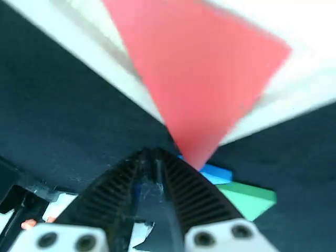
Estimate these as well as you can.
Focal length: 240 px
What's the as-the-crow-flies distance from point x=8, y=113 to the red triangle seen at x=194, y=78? approx. 11.6 centimeters
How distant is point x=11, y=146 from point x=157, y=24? approx. 15.2 centimeters
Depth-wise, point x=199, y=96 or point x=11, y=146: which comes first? point x=199, y=96
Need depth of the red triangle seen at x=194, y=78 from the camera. approx. 9.8 centimeters
